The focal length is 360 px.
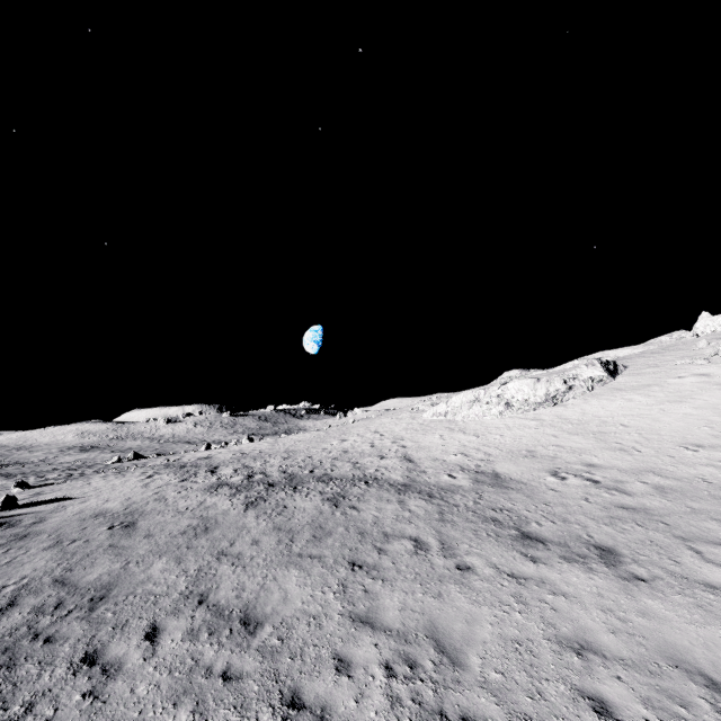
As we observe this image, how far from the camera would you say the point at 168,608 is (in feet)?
27.2

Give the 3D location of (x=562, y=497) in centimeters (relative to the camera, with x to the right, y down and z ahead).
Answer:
(747, 505, 1331)

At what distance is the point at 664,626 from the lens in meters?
7.02

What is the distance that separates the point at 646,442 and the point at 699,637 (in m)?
12.7

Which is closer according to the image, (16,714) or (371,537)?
(16,714)

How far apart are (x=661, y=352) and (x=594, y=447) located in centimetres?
1957

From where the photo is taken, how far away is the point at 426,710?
5637 millimetres

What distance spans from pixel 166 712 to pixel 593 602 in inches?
331

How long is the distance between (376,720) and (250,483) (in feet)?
50.3

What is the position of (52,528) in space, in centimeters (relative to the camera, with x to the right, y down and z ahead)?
(-1181, 646, 1382)

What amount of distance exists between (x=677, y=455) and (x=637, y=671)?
1255 centimetres

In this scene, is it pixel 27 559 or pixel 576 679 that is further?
pixel 27 559

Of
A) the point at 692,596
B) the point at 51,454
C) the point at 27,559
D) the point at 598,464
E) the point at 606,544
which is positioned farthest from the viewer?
the point at 51,454

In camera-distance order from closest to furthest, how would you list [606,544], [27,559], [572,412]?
[606,544]
[27,559]
[572,412]

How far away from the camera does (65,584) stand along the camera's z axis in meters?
9.47

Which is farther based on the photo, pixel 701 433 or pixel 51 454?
pixel 51 454

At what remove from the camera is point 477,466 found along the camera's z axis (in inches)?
709

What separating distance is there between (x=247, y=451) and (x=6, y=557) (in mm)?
25089

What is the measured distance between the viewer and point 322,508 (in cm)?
1441

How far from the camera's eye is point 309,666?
6.54 m

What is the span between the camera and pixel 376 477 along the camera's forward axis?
60.3ft

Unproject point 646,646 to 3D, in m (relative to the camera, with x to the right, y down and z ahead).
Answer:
(5.23, 5.23, 6.60)

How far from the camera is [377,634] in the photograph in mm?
7246
